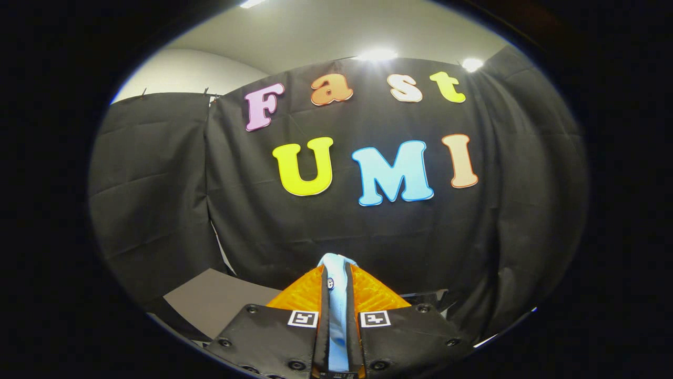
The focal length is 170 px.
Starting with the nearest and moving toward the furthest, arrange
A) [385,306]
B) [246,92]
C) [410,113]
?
1. [385,306]
2. [410,113]
3. [246,92]

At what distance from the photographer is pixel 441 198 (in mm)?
696

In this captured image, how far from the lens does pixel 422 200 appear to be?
715 mm

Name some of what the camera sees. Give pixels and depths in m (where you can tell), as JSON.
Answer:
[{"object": "black cloth wall", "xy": [368, 231], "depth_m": 0.798}, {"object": "light blue garment", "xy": [336, 305]}]

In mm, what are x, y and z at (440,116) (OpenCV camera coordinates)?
(482, -423, 632)

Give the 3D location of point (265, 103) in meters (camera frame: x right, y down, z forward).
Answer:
(-0.436, -0.581, 0.770)

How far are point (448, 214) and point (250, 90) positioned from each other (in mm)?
1391

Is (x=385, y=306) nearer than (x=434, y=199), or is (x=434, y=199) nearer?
(x=385, y=306)

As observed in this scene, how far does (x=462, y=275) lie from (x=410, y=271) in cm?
40.8

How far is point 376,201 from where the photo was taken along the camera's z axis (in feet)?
2.536

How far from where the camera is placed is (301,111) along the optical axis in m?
0.775

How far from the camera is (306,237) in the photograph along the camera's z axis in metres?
0.852

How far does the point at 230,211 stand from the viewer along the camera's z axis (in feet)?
2.706

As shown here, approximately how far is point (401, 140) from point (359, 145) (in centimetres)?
19.8

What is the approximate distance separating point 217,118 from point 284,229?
36.96 inches

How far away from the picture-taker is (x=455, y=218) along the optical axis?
0.692m

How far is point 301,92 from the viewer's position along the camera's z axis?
0.754 metres

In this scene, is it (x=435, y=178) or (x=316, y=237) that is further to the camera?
(x=316, y=237)
